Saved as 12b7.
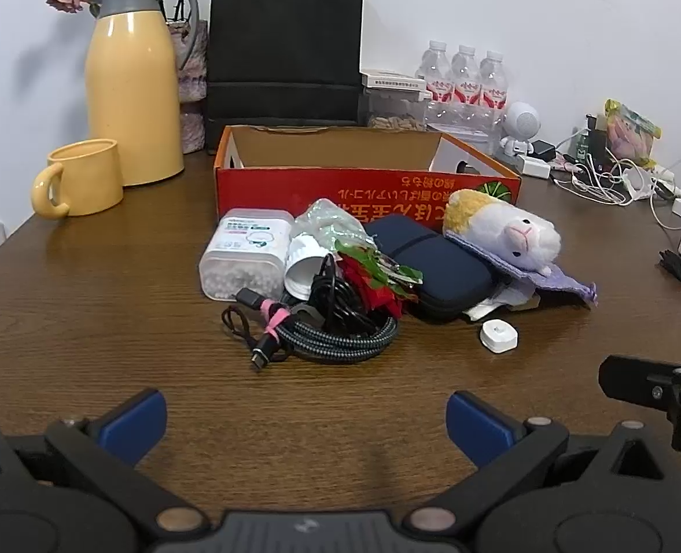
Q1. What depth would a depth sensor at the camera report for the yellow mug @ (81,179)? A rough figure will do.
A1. 43 centimetres.

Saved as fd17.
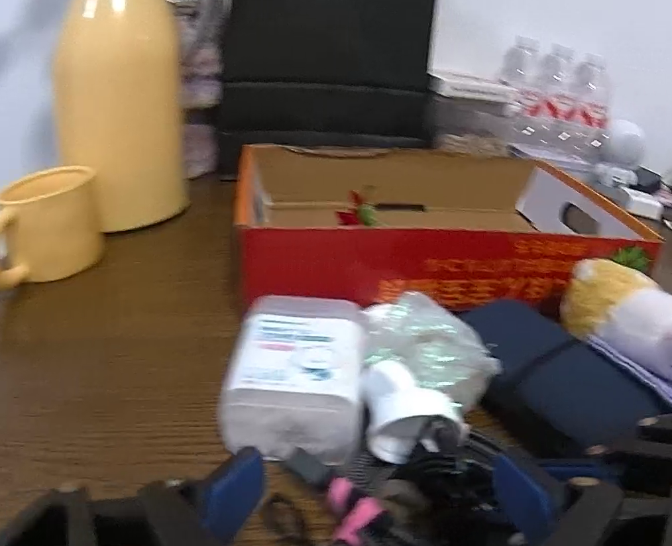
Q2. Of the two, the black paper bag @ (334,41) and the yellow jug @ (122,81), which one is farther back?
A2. The black paper bag.

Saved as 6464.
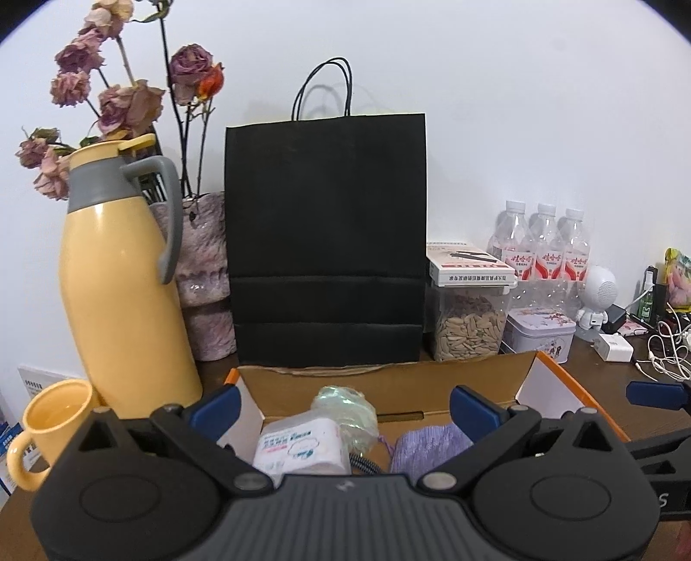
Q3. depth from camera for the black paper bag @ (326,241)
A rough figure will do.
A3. 38 centimetres.

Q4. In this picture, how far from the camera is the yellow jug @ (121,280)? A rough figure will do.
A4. 24 centimetres.

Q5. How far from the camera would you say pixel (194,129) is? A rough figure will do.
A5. 42 centimetres.

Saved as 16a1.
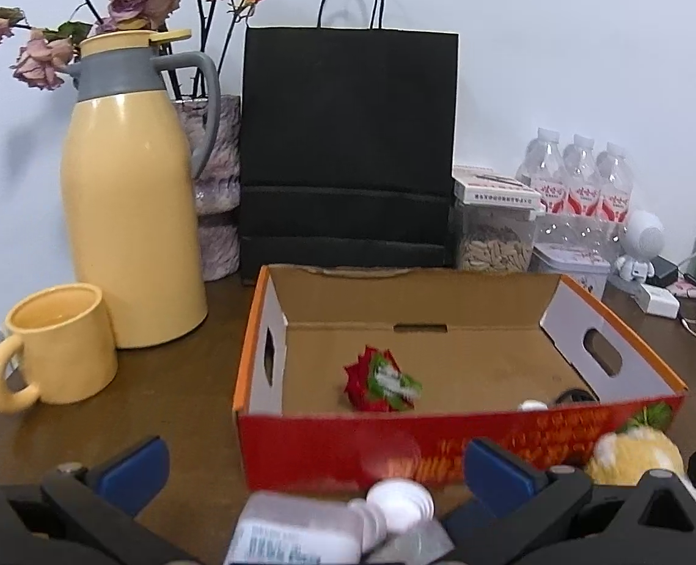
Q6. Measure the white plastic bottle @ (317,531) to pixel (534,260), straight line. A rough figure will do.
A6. 51 centimetres.

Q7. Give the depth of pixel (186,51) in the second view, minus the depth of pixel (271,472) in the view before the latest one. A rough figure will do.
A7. 36 centimetres.

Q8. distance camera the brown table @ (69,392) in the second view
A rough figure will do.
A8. 26 centimetres.

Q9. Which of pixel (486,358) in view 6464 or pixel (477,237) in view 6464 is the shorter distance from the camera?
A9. Pixel (486,358) in view 6464.

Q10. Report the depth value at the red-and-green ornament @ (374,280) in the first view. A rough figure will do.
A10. 29 centimetres.

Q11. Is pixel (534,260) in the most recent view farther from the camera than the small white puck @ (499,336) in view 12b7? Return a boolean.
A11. True

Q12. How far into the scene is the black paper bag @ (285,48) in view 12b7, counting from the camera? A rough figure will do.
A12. 63 centimetres.

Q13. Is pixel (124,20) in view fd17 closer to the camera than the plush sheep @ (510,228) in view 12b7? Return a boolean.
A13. False

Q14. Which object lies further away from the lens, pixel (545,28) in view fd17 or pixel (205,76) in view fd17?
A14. Pixel (545,28) in view fd17.

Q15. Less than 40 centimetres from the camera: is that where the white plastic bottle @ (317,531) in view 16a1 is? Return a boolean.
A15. True

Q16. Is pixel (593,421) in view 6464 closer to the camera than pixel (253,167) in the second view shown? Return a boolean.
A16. True

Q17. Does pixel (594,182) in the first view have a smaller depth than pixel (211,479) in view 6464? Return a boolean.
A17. False

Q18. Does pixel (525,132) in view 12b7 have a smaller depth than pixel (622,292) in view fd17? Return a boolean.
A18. False

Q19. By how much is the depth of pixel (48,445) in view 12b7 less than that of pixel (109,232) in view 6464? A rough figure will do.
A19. 16 centimetres.

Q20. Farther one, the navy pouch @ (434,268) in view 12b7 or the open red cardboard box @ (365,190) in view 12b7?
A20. The open red cardboard box.

